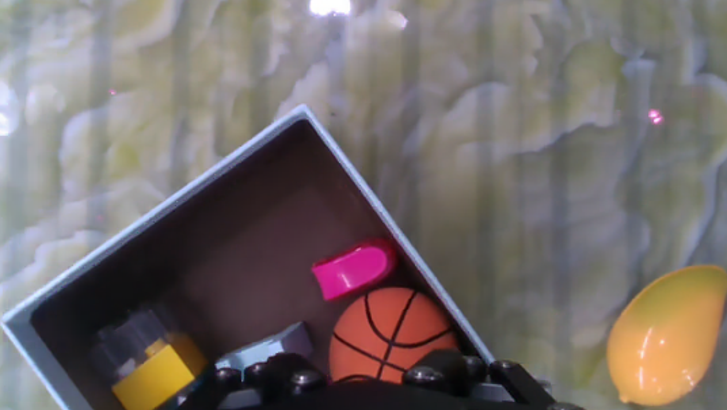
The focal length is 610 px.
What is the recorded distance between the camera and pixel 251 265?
31.0 cm

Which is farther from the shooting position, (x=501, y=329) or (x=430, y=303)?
(x=501, y=329)

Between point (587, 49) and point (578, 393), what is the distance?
18.0 centimetres

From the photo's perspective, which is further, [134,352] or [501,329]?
[501,329]

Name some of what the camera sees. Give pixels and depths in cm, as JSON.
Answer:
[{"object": "basketball", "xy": [392, 336], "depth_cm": 25.7}]

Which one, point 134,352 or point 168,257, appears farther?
point 168,257

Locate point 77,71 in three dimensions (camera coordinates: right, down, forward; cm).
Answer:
(-14.3, -6.7, 31.1)

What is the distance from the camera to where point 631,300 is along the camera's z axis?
321mm

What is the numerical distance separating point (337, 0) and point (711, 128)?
21.1 centimetres

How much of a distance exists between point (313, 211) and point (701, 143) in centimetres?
21.0

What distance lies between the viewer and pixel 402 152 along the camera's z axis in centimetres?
31.8

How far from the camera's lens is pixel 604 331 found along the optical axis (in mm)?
320

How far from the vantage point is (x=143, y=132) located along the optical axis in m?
0.311

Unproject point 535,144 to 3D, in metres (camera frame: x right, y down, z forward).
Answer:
(0.091, -0.032, 0.321)

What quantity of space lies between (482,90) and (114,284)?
0.689 ft

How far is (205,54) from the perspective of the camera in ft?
1.031

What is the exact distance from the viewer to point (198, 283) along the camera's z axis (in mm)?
309

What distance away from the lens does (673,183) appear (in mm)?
324
